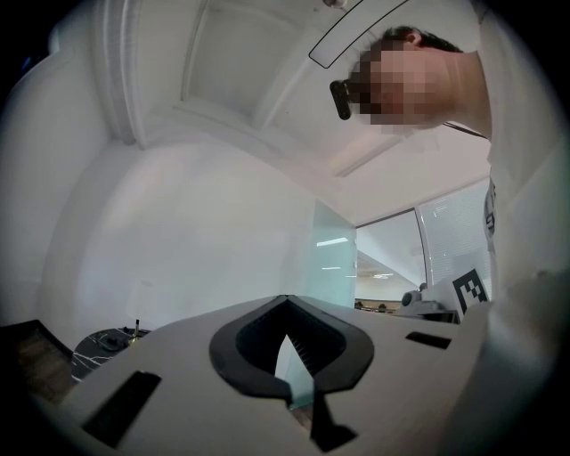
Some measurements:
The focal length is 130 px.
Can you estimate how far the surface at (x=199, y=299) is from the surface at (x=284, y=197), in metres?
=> Approximately 1.24 metres
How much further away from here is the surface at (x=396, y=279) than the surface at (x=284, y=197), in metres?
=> Approximately 2.06 metres
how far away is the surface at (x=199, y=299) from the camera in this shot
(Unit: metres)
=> Approximately 0.82 metres
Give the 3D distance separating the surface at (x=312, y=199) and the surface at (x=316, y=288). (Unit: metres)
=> Approximately 1.03 metres
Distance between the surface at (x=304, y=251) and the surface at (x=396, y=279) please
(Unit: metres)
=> Approximately 4.28 metres
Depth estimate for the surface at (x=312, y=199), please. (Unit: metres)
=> Approximately 1.63 metres
